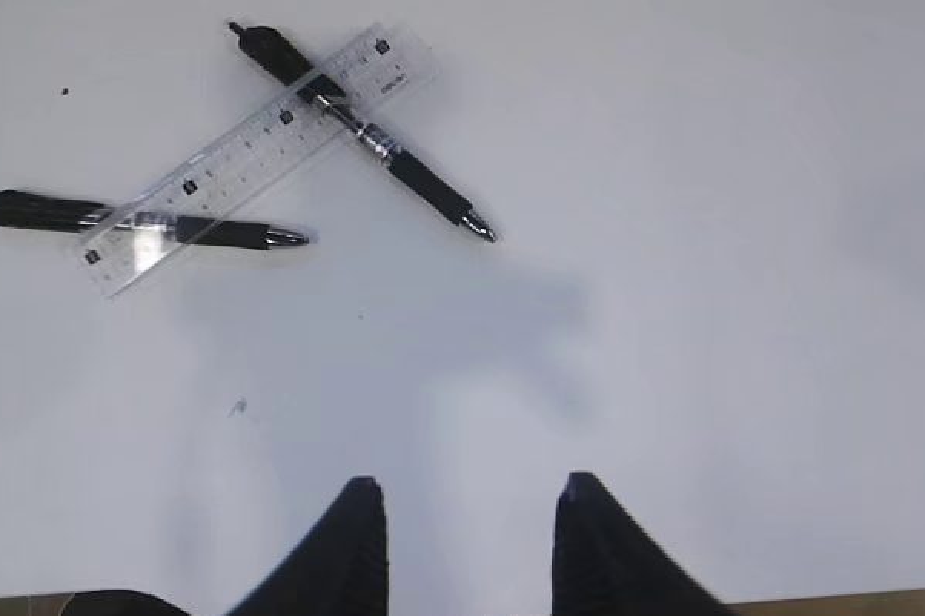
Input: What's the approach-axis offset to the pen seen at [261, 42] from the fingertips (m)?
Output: 0.245 metres
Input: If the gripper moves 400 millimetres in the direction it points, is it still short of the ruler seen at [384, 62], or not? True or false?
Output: false
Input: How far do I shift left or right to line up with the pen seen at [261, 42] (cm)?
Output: left by 8.0 centimetres
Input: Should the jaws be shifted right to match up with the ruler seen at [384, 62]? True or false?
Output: false
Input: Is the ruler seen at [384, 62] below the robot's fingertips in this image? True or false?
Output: false
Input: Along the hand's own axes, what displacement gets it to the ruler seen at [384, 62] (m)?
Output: left by 0.028 metres, up by 0.048 metres and forward by 0.237 metres
